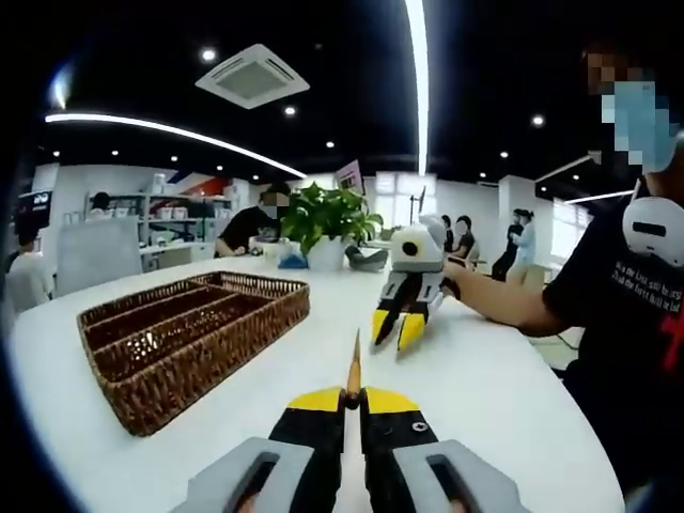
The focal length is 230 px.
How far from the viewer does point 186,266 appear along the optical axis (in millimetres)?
759

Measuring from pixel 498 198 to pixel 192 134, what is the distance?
20.429ft

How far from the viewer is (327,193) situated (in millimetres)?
750

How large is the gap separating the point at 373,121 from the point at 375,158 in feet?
4.780

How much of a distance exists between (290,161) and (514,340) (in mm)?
5664

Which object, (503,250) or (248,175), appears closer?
(503,250)

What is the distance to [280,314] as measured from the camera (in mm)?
289

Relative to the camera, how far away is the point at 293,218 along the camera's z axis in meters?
0.730

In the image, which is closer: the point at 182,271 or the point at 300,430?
the point at 300,430

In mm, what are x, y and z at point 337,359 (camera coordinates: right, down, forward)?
(-20, 95, 249)

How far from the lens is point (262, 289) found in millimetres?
419

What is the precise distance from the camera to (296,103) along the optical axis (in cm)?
240.4

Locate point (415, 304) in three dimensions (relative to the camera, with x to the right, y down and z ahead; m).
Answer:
(0.076, 0.033, 0.278)

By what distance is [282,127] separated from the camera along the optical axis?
10.332 feet

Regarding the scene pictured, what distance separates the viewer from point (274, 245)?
0.867 metres

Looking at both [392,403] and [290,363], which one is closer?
[392,403]

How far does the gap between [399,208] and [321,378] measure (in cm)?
517.5
